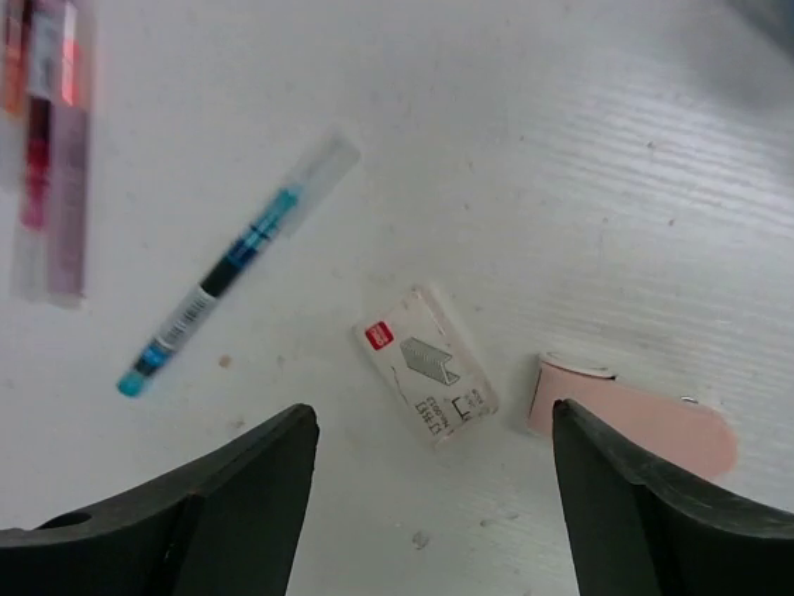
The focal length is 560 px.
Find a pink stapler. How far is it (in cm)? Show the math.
Position in the image: (634, 423)
Opposite edges: (534, 390), (737, 444)
Apparent span = √((737 - 534)² + (444 - 390)²) = 210 px
Real span ≈ 6.5 cm
Depth = focal length · real span / apparent span = 560 · 6.5 / 210 = 17.3 cm
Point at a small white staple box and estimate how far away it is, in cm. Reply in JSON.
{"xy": [424, 364], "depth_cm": 20.1}
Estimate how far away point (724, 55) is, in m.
0.189
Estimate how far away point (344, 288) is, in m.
0.217
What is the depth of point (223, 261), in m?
0.220
